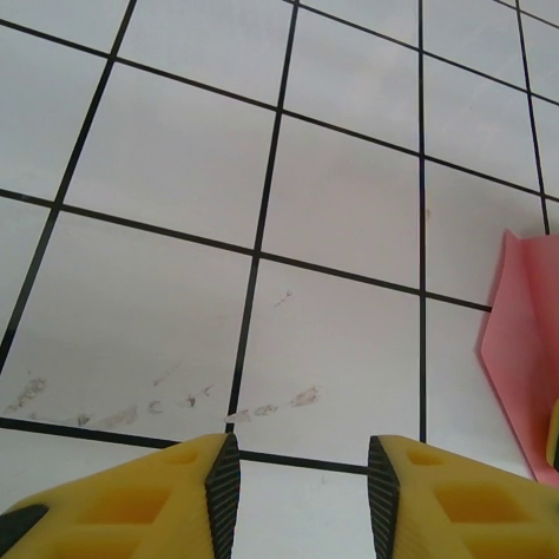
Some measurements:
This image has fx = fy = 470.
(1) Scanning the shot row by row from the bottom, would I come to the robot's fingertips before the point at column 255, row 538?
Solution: no
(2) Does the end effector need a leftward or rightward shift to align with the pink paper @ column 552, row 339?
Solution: right
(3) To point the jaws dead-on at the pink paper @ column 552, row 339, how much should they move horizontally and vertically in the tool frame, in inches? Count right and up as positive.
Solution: [6.2, -3.4]
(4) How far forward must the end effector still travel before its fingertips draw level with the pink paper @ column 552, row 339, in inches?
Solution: 7.0
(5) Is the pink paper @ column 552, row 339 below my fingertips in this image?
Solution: no
